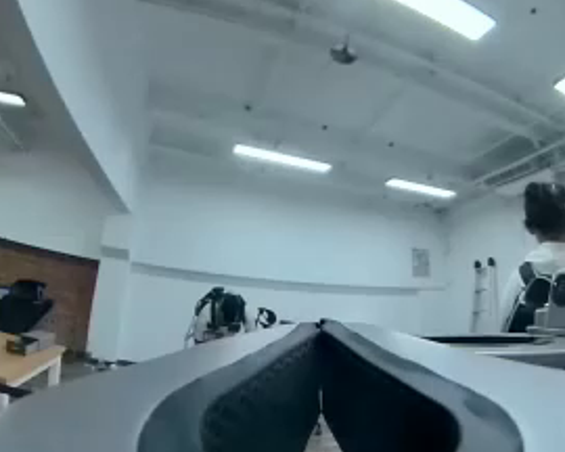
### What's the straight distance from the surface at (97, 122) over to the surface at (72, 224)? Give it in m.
2.54 meters

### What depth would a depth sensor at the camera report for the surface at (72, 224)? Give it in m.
4.08 meters

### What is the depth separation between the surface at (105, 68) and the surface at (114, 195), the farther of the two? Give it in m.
1.42 meters

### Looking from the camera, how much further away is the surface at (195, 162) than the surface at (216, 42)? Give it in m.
1.98 meters

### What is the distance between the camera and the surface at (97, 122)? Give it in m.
2.20 meters

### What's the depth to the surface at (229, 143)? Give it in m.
4.35 meters

